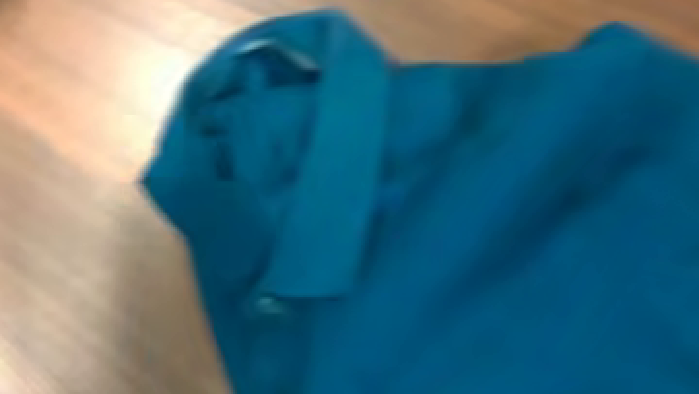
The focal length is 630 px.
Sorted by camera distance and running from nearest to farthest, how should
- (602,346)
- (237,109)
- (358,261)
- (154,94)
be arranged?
1. (602,346)
2. (358,261)
3. (237,109)
4. (154,94)

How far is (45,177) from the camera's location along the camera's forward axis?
0.412 metres

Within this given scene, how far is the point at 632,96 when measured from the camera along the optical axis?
31.0 cm

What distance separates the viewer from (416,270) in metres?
0.314

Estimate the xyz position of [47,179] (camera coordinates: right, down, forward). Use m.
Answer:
(-0.208, -0.012, 0.412)

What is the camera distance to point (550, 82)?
1.023 feet

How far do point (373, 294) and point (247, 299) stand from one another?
0.244 ft

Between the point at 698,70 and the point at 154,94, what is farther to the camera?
the point at 154,94

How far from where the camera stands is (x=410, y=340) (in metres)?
0.309

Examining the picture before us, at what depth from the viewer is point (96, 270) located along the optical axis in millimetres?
389

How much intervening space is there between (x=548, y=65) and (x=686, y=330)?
0.449ft

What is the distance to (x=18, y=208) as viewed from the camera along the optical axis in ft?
1.347

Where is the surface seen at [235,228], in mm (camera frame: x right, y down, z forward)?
(-64, 17, 346)

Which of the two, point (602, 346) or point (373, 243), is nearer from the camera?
point (602, 346)

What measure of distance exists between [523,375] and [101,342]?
24.7 centimetres

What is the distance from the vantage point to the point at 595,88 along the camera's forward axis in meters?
0.301

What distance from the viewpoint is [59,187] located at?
0.409 metres

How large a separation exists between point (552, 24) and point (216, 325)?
25.8 centimetres

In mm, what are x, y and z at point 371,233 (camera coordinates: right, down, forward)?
(11, 19, 333)

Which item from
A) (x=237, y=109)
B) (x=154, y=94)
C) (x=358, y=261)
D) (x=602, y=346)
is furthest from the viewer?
(x=154, y=94)

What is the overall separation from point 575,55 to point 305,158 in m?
0.141

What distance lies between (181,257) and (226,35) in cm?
15.0

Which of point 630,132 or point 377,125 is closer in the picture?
point 630,132
